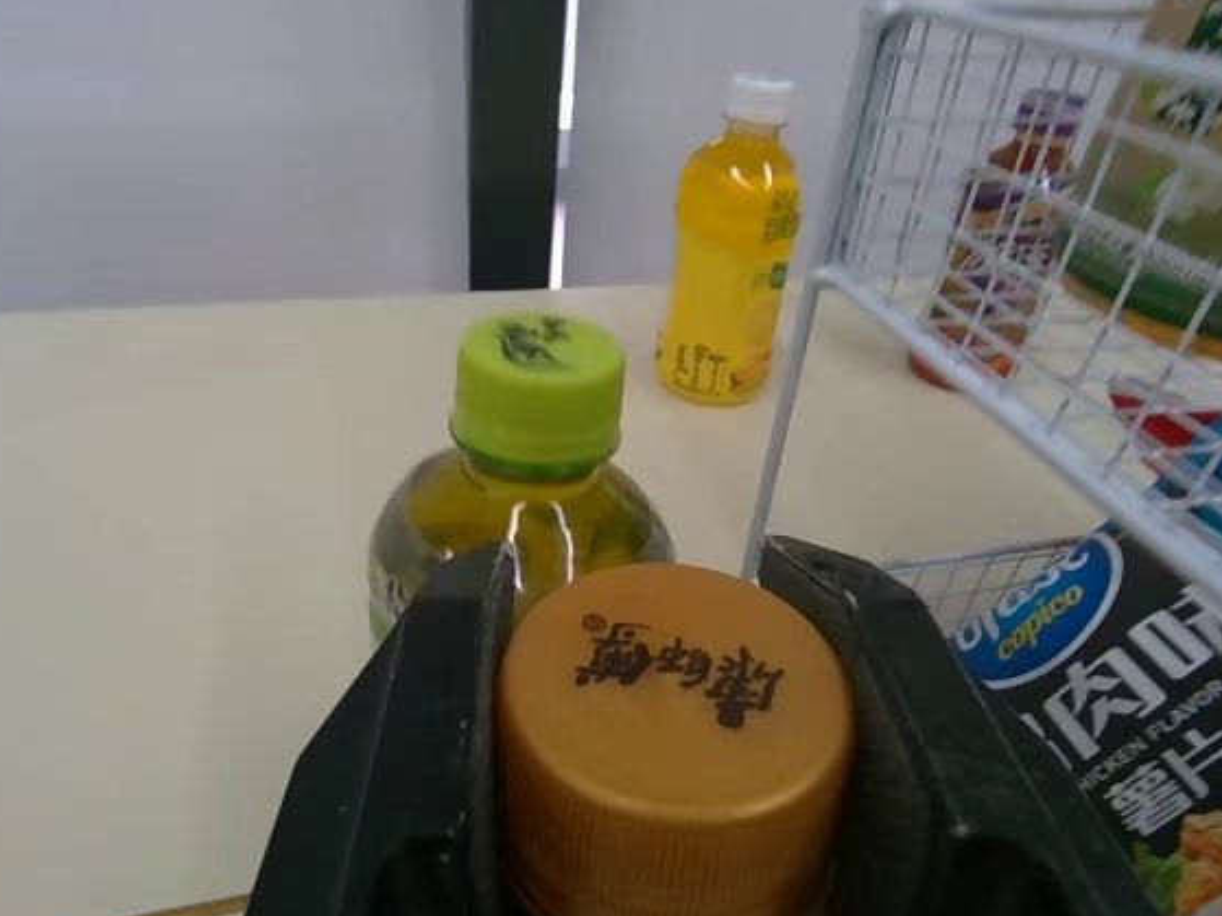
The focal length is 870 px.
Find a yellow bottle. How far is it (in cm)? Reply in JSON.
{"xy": [735, 245], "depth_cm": 41.6}
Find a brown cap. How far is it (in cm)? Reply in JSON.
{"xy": [672, 757], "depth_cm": 6.5}
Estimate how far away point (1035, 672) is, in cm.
20.4
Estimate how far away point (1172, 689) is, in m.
0.177
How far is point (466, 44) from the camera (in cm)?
63.0
